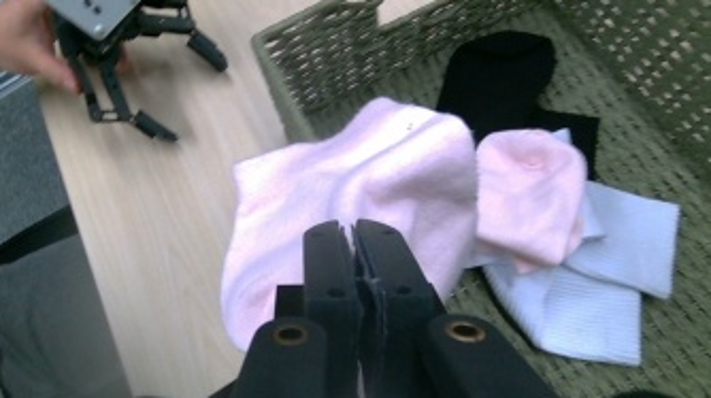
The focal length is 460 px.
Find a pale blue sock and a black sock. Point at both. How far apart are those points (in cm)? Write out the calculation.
Pale blue sock: at (590, 296), depth ~ 31.2 cm
Black sock: at (507, 77), depth ~ 36.1 cm
Difference in the image plane ~ 16.9 cm
Depth difference = 36.1 - 31.2 = 4.9 cm
Distance = sqrt(difference in the image plane**2 + depth difference**2) = sqrt(16.9**2 + 4.9**2) = 17.6 cm
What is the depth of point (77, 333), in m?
0.471
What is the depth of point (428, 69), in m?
0.391
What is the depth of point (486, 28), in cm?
39.2
